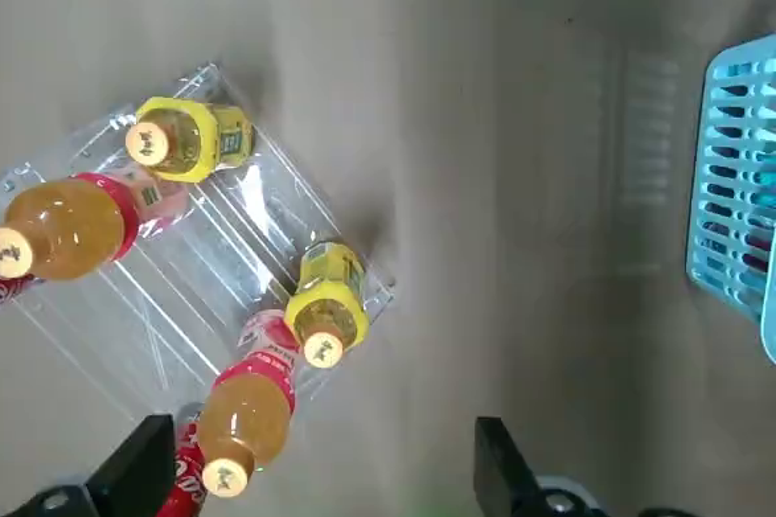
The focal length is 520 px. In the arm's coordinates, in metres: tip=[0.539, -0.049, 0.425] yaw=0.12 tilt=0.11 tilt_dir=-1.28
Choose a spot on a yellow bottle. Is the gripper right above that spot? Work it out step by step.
Yellow bottle: pixel (184, 139)
Where the gripper would land: (346, 213)
Error right in the picture ≈ -0.110 m
Error up in the picture ≈ 0.084 m
Picture right, in the arm's axes = (cos(yaw), sin(yaw)) = (cos(0.12), sin(0.12)) = (0.993, 0.120)
Picture up, in the arm's axes = (-sin(yaw), cos(yaw)) = (-0.120, 0.993)
Move = error right * picture right + error up * picture up = -0.110 * (0.993, 0.120) + 0.084 * (-0.120, 0.993) = (-0.119, 0.070) m
Target = tip + move = (0.539, -0.049) + (-0.119, 0.070) = (0.420, 0.021) m
Distance to move = sqrt((-0.119)^2 + 0.070^2) = 0.138 m
Lined up (within 0.02 m)? 0.138 >= 0.02, so no
